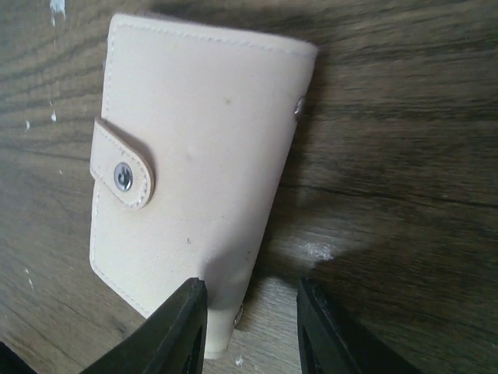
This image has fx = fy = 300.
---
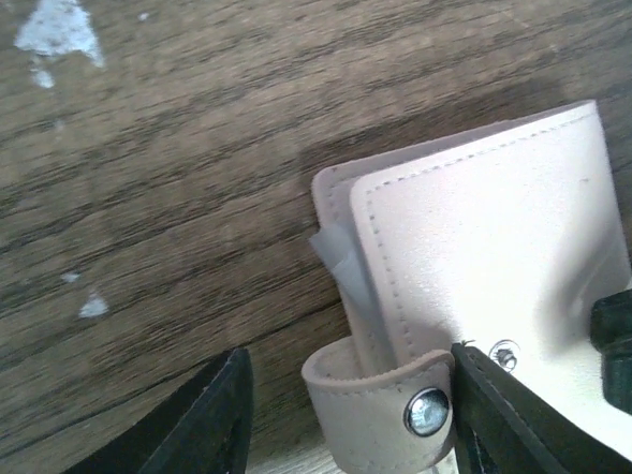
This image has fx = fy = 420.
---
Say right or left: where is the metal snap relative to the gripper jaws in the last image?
right
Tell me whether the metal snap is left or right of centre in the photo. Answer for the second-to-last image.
left
